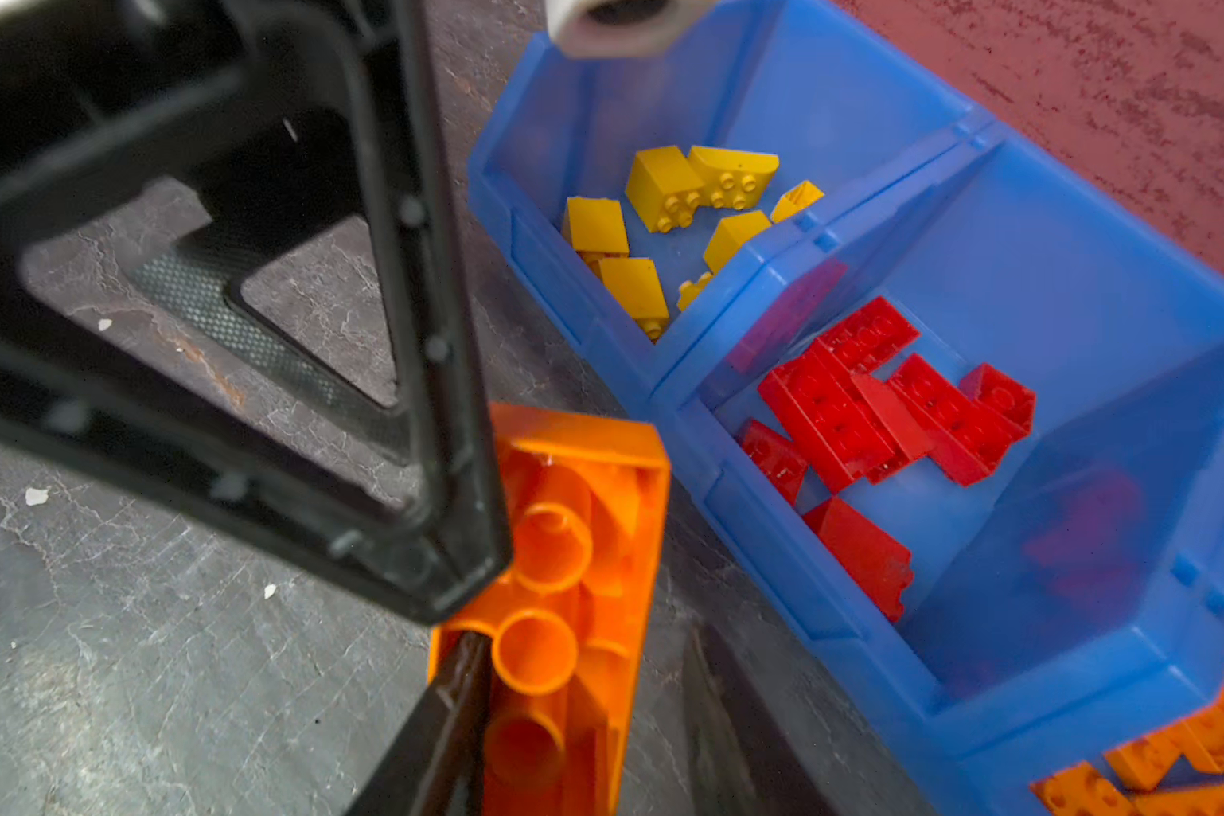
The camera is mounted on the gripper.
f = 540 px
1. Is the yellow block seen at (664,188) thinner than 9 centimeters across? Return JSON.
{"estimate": true}
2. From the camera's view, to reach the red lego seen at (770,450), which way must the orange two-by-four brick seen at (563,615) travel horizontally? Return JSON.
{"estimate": "right"}
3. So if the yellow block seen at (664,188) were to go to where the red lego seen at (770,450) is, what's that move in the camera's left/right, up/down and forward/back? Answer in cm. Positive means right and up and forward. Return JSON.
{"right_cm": 4.2, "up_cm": -14.0, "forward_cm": -6.9}
